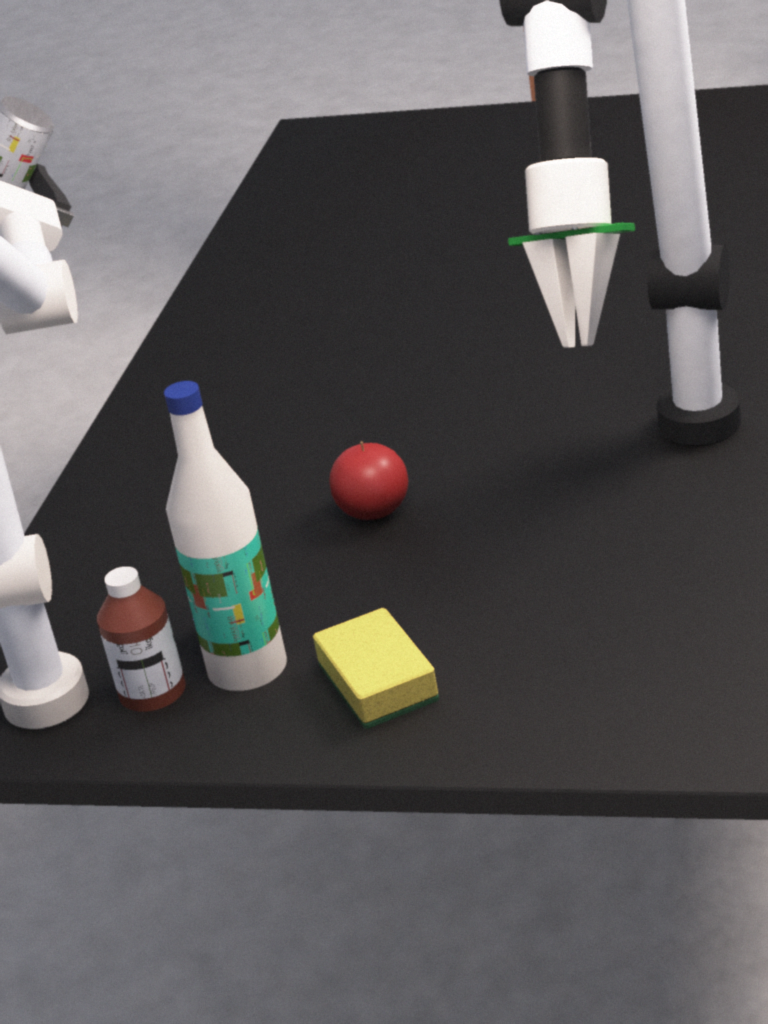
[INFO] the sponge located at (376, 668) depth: 1.7 m
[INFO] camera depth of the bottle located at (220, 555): 1.7 m
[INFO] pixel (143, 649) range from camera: 1.7 m
